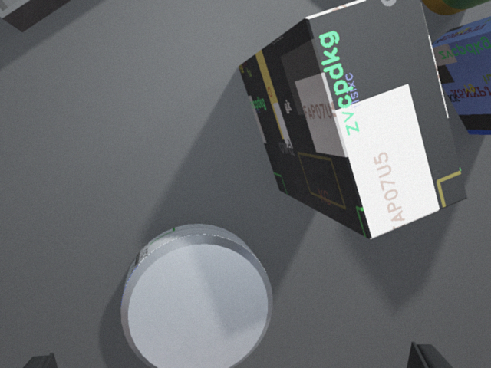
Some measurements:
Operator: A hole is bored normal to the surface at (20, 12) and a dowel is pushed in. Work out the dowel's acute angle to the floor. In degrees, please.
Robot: Around 0 deg
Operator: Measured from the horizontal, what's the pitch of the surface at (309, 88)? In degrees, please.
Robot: Around 90 deg
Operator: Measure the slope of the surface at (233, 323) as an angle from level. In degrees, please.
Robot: Around 0 deg
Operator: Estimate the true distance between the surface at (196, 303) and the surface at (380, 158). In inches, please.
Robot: Around 5.2 in
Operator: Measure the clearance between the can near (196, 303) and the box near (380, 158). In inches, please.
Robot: Around 1.5 in
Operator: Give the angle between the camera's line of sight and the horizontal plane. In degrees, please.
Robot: Around 76 deg
